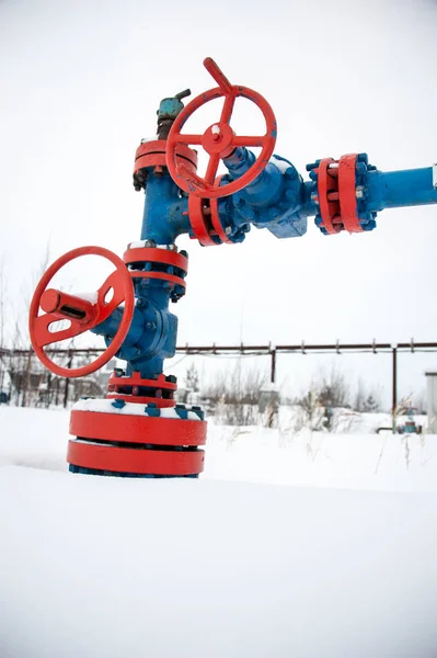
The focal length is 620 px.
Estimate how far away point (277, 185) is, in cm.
198.6
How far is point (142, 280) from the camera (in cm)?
213.7
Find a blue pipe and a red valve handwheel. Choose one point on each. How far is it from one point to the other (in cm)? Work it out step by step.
Blue pipe: pixel (163, 211), depth ≈ 221.4 cm
Red valve handwheel: pixel (219, 139), depth ≈ 179.7 cm
Gap across the image ≈ 23.6 cm
Depth gap = 221.4 − 179.7 = 41.7 cm
Straight-line distance = √(gap across the image² + depth gap²) = √(23.6² + 41.7²) = 47.9 cm
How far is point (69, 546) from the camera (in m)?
1.203
